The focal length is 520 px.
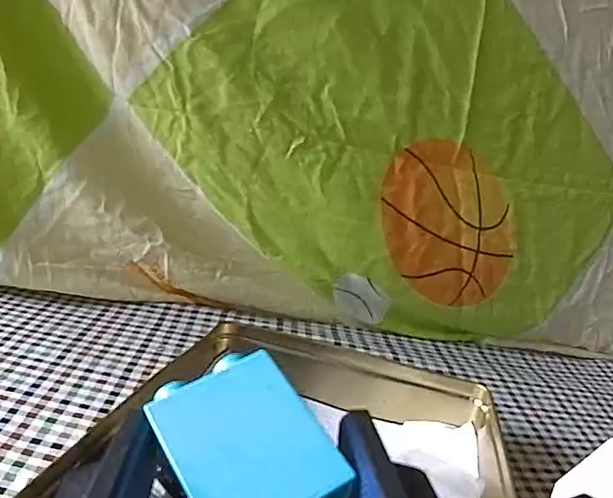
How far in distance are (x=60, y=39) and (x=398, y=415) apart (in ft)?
1.409

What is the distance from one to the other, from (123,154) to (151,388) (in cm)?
26.4

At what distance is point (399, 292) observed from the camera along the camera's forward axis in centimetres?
50.0

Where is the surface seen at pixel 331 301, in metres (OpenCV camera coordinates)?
(0.026, 0.052, 0.513)

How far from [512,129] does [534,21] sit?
0.118m

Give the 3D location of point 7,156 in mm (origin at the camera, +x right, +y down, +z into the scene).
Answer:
(-277, -93, 415)

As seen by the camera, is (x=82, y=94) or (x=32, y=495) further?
(x=82, y=94)

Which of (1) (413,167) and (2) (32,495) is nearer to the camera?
(2) (32,495)

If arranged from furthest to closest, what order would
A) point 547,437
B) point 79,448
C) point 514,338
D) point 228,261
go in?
1. point 514,338
2. point 228,261
3. point 547,437
4. point 79,448

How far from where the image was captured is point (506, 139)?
469 mm

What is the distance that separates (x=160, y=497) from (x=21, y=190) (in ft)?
1.166

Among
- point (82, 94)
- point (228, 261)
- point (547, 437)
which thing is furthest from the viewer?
point (228, 261)

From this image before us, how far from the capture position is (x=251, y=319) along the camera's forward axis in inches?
19.69

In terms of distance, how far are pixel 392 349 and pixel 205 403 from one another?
15.98 inches

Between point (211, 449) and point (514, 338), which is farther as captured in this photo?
point (514, 338)

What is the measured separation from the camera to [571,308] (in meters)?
0.529

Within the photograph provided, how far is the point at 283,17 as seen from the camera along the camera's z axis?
41.4 centimetres

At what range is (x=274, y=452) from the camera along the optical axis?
0.097 meters

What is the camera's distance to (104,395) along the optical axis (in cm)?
32.1

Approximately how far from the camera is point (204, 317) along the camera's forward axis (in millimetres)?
482

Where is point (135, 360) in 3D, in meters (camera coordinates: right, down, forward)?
(-0.134, 0.087, 0.380)

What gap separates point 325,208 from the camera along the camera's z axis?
465 mm

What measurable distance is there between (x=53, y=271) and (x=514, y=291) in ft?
1.541
